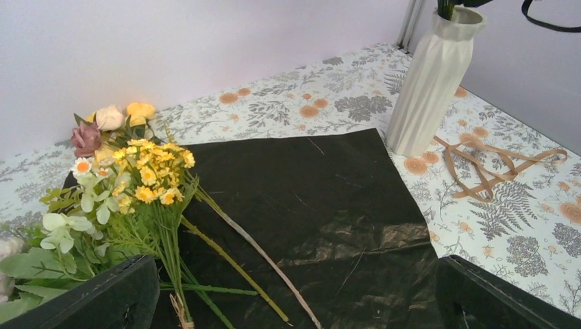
Prompt: Reading this image like a line of English text, which would you reach first, the green leaf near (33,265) or the vase?
Response: The green leaf.

Prompt: Turned upside down, would this picture show the vase on the gripper's right?
Response: No.

Prompt: If the photo is cropped starting at the lower edge, would the green leaf be removed before the vase?
Response: Yes.

Prompt: Should a rope on the green leaf be pulled leftwards to centre it in the frame?
Response: No.

